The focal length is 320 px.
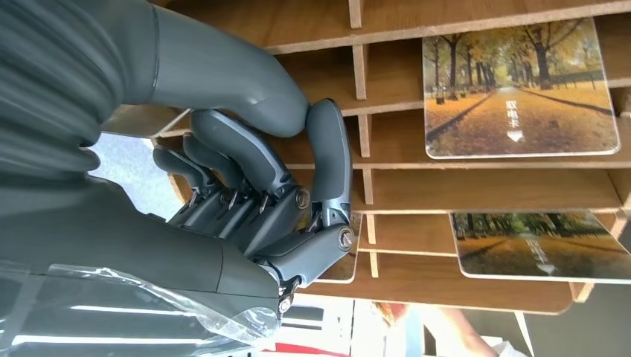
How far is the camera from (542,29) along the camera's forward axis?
0.113 metres

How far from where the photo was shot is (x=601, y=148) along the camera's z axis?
0.093 meters

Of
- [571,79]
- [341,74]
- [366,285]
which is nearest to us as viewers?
[571,79]

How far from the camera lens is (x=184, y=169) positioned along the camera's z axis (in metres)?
0.149

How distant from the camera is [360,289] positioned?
0.589 ft

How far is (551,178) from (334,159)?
0.313 ft

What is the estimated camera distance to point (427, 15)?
103 millimetres

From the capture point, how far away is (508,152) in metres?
0.100

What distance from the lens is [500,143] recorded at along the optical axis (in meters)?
0.102

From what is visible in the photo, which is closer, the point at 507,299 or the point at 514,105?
the point at 514,105

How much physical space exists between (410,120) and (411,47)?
30 millimetres

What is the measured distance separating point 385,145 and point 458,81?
0.038 metres

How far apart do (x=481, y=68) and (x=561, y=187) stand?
6.5 centimetres

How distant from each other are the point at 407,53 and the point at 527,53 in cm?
4.2

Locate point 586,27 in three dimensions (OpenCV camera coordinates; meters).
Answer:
(0.093, -0.053, 0.108)

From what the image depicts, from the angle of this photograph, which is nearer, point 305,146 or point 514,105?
point 514,105

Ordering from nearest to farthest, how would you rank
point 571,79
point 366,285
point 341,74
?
point 571,79, point 341,74, point 366,285

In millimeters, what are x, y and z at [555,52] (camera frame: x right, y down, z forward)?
(82, -44, 108)

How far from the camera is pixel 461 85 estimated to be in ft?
0.371

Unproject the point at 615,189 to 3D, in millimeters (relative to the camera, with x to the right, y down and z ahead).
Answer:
(122, 3, 129)

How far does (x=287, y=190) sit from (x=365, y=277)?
0.081 meters

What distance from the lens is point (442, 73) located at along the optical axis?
0.384 ft
